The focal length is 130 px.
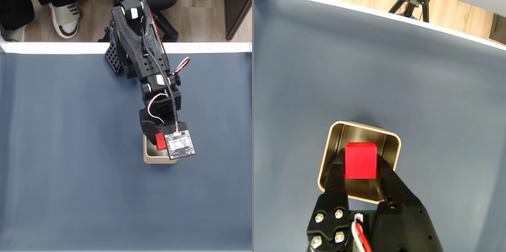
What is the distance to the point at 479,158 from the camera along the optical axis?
0.237m

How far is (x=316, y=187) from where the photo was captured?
0.206 m

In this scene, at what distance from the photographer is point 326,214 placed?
7.2 cm

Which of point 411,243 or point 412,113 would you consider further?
point 412,113

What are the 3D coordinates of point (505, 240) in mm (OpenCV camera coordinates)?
(221, 203, 246)

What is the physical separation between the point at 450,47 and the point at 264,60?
29.6cm

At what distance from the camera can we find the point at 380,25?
8.10 inches

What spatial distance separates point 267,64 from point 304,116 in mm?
99

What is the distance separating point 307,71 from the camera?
0.648ft

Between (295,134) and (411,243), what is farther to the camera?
(295,134)

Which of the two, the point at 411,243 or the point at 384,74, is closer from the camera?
the point at 411,243

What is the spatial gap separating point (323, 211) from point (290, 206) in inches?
7.52

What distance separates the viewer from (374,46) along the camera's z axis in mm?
211

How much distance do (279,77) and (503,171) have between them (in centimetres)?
40.1

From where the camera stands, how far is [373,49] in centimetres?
21.1

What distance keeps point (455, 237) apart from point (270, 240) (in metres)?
0.320

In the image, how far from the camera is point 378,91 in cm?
21.8

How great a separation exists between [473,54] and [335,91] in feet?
0.755

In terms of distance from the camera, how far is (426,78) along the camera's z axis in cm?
22.5

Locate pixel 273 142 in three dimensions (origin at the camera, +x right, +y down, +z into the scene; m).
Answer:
(-0.175, 0.027, 0.194)

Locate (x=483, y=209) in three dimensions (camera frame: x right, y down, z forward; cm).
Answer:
(17.7, 14.5, 24.3)
